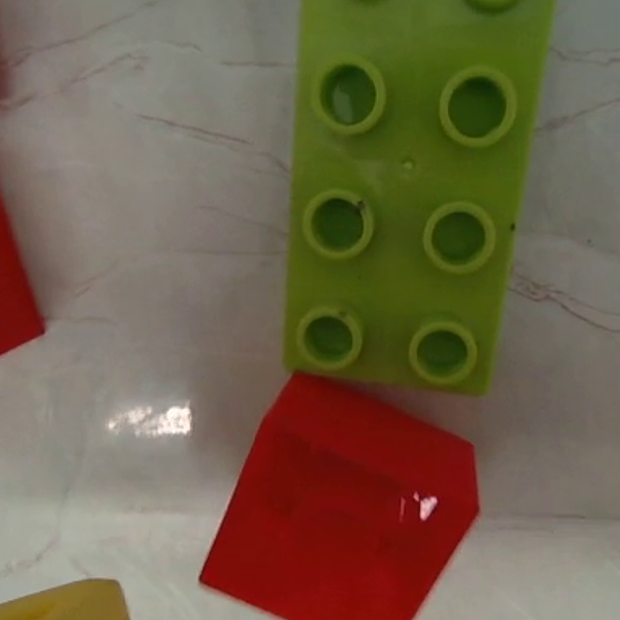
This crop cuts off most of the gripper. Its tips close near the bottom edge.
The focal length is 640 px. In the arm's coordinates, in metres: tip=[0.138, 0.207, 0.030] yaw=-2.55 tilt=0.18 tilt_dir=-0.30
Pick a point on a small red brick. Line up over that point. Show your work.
Small red brick: pixel (340, 521)
Going straight down, the gripper lands at: (374, 607)
Offset right in the image ~ -0.004 m
Offset up in the image ~ 0.014 m
Image right, in the arm's axes = (cos(yaw), sin(yaw)) = (cos(-2.55), sin(-2.55)) = (-0.830, -0.558)
Image up, in the arm's axes = (-sin(yaw), cos(yaw)) = (0.558, -0.830)
Move = offset right * image right + offset up * image up = -0.004 * (-0.830, -0.558) + 0.014 * (0.558, -0.830) = (0.011, -0.009) m
Target = tip + move = (0.138, 0.207) + (0.011, -0.009) = (0.149, 0.198) m
Length of the move = sqrt(0.011**2 + (-0.009)**2) = 0.014 m
Lined up to begin with (within 0.02 m)? 0.014 < 0.02, so yes
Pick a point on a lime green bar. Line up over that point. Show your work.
Lime green bar: pixel (413, 172)
Going straight down, the gripper lands at: (374, 607)
Offset right in the image ~ 0.005 m
Offset up in the image ~ 0.060 m
Image right, in the arm's axes = (cos(yaw), sin(yaw)) = (cos(-2.55), sin(-2.55)) = (-0.830, -0.558)
Image up, in the arm's axes = (-sin(yaw), cos(yaw)) = (0.558, -0.830)
Move = offset right * image right + offset up * image up = 0.005 * (-0.830, -0.558) + 0.060 * (0.558, -0.830) = (0.029, -0.053) m
Target = tip + move = (0.138, 0.207) + (0.029, -0.053) = (0.167, 0.154) m
Length of the move = sqrt(0.029**2 + (-0.053)**2) = 0.060 m
Lined up to begin with (within 0.02 m)? 0.060 >= 0.02, so no
